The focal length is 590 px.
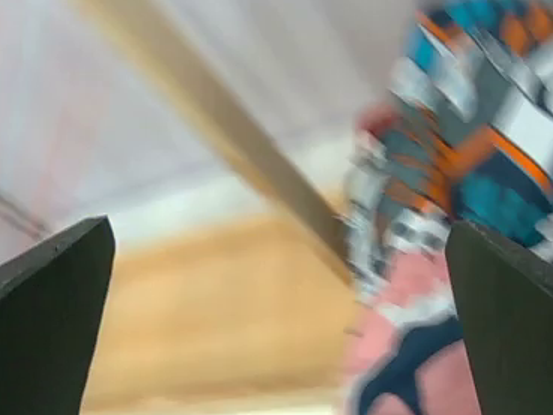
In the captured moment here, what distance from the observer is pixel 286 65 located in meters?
0.698

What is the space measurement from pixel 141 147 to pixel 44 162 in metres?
0.157

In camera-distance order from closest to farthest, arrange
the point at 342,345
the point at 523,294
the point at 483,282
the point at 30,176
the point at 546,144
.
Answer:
the point at 523,294
the point at 483,282
the point at 546,144
the point at 342,345
the point at 30,176

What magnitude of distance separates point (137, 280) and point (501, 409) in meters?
0.765

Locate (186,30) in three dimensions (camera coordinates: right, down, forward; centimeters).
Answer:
(-10.2, -20.1, 67.0)

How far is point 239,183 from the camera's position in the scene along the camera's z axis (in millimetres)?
861

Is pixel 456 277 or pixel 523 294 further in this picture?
pixel 456 277

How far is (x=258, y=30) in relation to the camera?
2.178 feet

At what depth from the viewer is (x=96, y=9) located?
1.205 feet

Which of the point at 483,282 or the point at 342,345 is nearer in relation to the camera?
the point at 483,282

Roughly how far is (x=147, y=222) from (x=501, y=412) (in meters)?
0.870

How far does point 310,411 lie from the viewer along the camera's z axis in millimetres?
580

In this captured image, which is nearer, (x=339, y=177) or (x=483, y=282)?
(x=483, y=282)

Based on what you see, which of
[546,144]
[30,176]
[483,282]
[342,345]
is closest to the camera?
[483,282]

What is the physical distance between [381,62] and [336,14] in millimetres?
82

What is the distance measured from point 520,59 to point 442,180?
0.109m

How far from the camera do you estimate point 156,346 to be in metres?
0.768

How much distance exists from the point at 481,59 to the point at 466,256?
33.4cm

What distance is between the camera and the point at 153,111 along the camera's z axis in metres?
0.766

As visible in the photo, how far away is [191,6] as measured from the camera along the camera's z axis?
645mm

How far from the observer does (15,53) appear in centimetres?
70.7

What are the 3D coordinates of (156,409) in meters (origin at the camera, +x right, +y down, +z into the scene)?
(-0.144, 0.243, 0.698)

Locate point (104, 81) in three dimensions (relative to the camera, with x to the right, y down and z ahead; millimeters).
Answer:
(-215, -157, 734)
